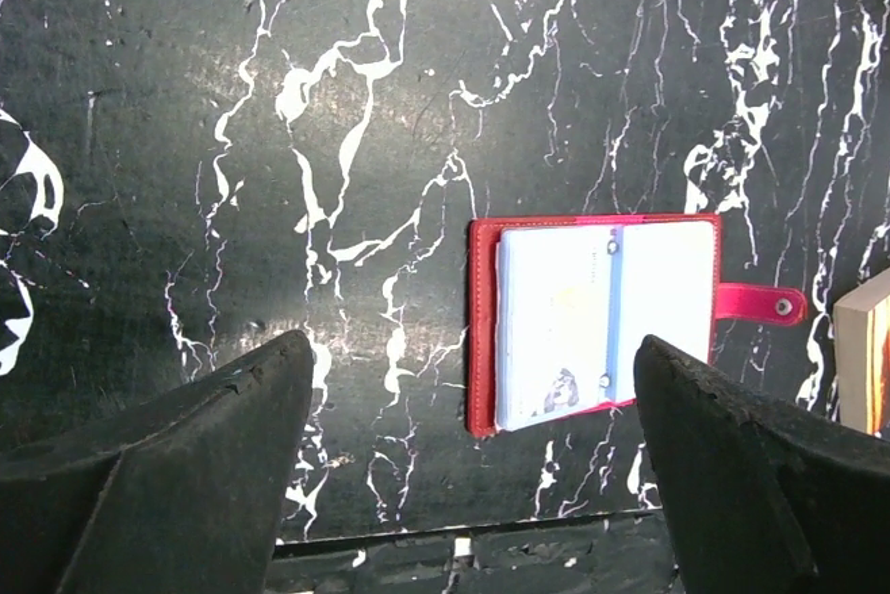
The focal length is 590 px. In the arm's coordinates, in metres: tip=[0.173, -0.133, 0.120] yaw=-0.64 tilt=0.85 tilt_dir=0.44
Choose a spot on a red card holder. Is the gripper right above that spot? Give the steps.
Red card holder: pixel (743, 302)
Where the gripper would land: (350, 284)
Offset right in the picture ≈ 0.233 m
Offset up in the picture ≈ -0.026 m
Picture right, in the arm's axes = (cos(yaw), sin(yaw)) = (cos(-0.64), sin(-0.64)) = (0.802, -0.597)
Picture up, in the arm's axes = (-sin(yaw), cos(yaw)) = (0.597, 0.802)
Move = offset right * picture right + offset up * picture up = 0.233 * (0.802, -0.597) + (-0.026) * (0.597, 0.802) = (0.171, -0.160) m
Goal = tip + move = (0.173, -0.133) + (0.171, -0.160) = (0.344, -0.293) m
Length of the move = sqrt(0.171^2 + (-0.160)^2) = 0.234 m
Lined up (within 0.02 m)? 0.234 >= 0.02, so no
